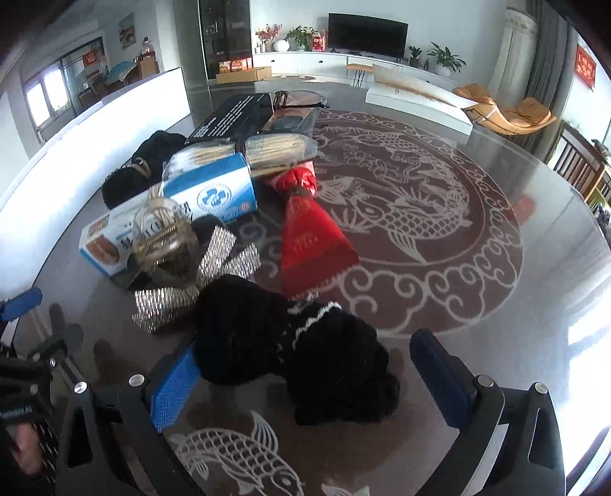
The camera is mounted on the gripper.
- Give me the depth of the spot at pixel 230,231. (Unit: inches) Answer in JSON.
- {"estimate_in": 6.4}
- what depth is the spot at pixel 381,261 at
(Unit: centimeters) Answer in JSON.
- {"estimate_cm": 15.0}
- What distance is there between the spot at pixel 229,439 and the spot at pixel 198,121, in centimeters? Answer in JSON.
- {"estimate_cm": 40.3}
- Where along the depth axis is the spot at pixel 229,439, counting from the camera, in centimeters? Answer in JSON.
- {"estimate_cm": 8.9}
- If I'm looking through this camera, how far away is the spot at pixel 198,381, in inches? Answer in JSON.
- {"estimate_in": 4.1}
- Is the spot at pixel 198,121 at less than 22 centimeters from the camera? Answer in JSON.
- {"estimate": false}
